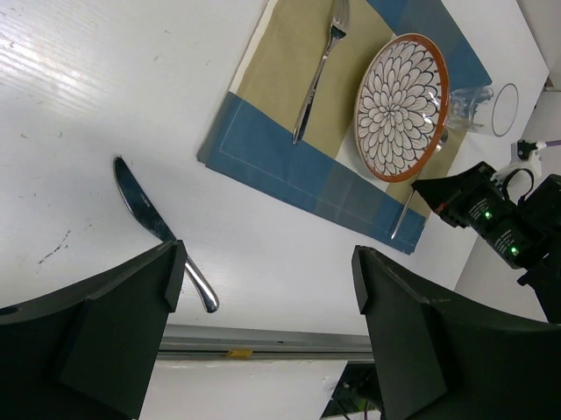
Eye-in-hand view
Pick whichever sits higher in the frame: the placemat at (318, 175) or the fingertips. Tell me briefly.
In the frame, the placemat at (318, 175) appears higher than the fingertips.

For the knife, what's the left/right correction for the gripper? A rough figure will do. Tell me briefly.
Approximately 14 centimetres to the left.

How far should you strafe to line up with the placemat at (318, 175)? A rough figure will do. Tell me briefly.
Roughly 6 centimetres to the right for the placemat.

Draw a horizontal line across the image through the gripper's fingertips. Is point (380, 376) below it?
Yes.

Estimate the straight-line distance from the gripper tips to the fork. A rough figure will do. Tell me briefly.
Roughly 37 centimetres.

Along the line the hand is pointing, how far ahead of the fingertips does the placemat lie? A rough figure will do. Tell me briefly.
26 centimetres forward.

